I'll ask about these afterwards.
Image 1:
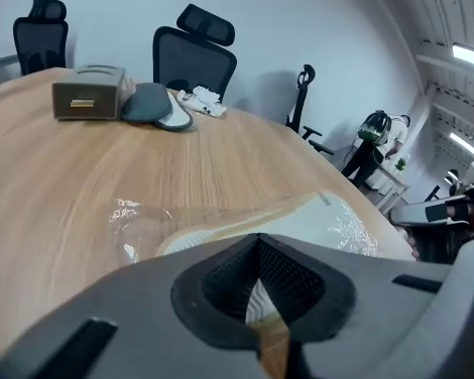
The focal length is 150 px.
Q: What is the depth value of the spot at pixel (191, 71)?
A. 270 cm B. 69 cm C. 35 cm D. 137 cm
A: B
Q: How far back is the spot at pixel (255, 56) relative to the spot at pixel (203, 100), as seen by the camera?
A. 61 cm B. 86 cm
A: A
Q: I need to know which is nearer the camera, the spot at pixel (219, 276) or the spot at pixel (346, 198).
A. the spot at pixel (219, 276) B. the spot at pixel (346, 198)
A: A
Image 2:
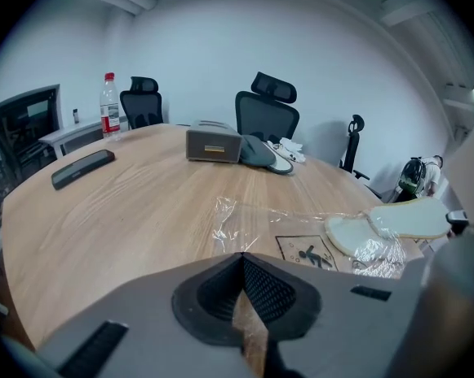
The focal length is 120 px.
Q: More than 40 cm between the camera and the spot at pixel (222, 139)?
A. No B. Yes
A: A
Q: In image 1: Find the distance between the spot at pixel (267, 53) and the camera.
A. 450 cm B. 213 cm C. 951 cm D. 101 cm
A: D
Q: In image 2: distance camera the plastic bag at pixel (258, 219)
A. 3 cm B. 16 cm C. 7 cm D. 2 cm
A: B
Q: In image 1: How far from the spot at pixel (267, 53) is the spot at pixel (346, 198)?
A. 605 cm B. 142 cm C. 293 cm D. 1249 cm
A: B
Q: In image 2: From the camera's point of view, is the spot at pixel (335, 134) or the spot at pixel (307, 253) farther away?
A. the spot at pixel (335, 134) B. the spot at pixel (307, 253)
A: A
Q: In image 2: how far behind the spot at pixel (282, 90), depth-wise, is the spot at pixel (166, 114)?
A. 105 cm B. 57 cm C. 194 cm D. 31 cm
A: B
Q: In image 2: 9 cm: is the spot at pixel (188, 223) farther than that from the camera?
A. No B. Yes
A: B
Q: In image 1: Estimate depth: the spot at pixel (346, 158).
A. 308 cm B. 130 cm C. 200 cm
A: C
